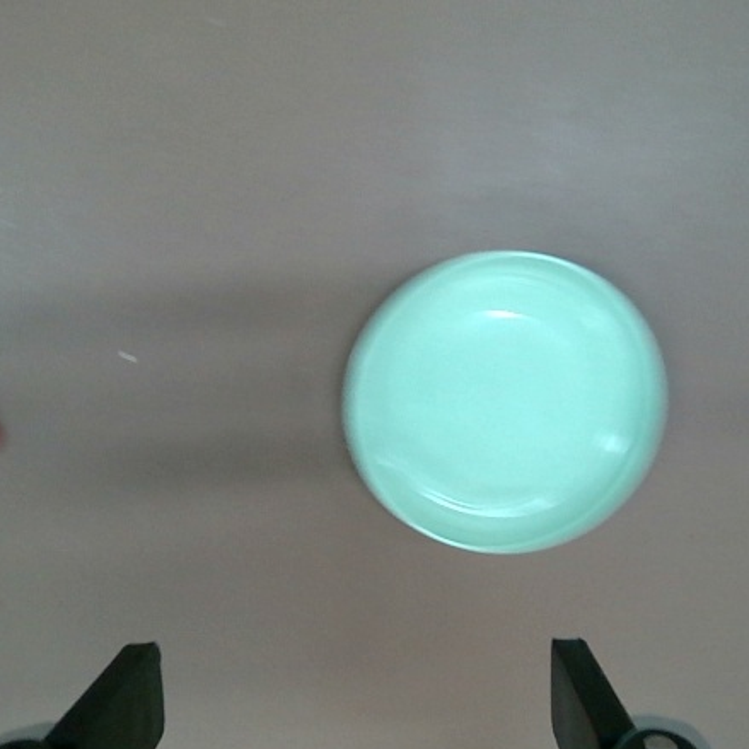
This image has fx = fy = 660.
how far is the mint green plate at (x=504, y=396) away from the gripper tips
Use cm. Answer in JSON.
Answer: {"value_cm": 29.4}
